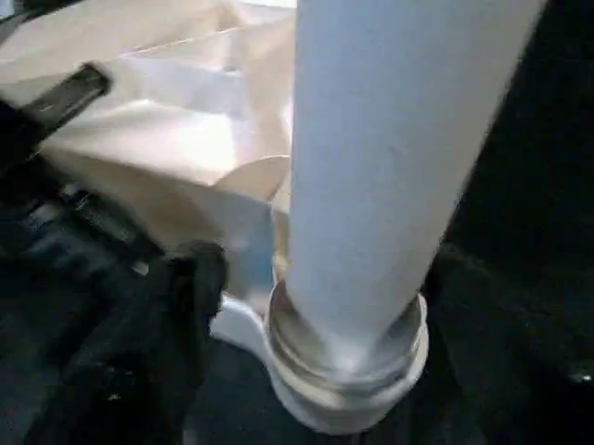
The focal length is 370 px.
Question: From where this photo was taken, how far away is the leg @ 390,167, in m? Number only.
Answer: 0.051

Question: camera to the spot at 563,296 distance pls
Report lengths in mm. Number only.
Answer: 220

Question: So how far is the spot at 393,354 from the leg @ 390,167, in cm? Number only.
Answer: 5.1

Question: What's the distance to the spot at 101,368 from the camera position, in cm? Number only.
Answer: 5.8

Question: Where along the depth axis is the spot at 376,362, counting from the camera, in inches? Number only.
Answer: 3.3

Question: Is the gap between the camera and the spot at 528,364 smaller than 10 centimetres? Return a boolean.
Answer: true

